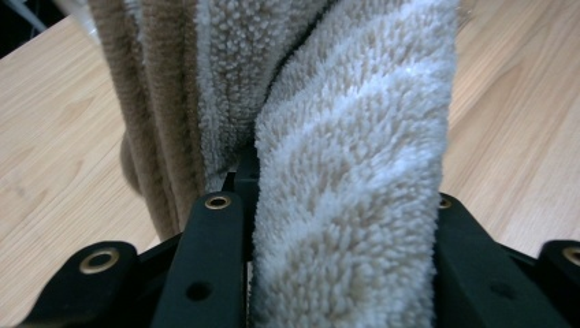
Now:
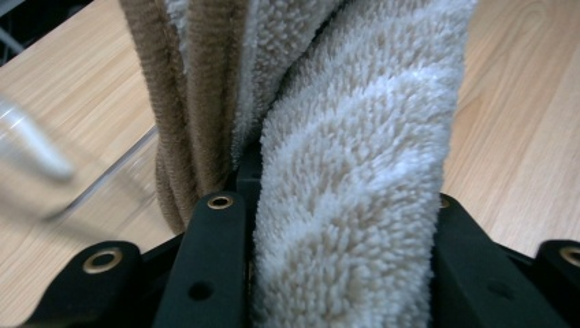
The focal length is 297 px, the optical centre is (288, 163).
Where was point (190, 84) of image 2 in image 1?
moved
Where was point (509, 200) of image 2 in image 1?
[549, 156]
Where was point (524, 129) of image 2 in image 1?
[565, 93]
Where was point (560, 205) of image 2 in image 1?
out of view
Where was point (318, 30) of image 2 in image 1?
moved
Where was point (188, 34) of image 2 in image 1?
moved
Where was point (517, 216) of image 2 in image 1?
[557, 171]
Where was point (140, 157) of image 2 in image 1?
hidden
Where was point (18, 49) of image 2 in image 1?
[43, 31]
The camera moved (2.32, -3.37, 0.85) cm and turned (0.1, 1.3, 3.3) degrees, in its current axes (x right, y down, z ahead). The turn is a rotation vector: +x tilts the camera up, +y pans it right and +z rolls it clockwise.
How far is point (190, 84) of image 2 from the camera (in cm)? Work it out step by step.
Same point in image 1: it moved, so can't triangulate
Depth by eye: about 7.4 cm
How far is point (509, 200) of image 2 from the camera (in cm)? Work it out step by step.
Same point in image 1: (549, 156)
Lens distortion: small
Without the rotation = (549, 156) rotated by (-0.1, -1.3, -3.3) degrees = (536, 142)
Shift in y = 142 - 200 = -58 px
Pixels from centre = 142 - 163 = -21 px
Depth = (focal length * move down - pixels from centre * move ahead) / shift = (297 * (-3.37) - (-21) * 0.85) / (-58) = (-1000.89 - (-17.85)) / (-58) = -983.04 / (-58) = 16.9 cm
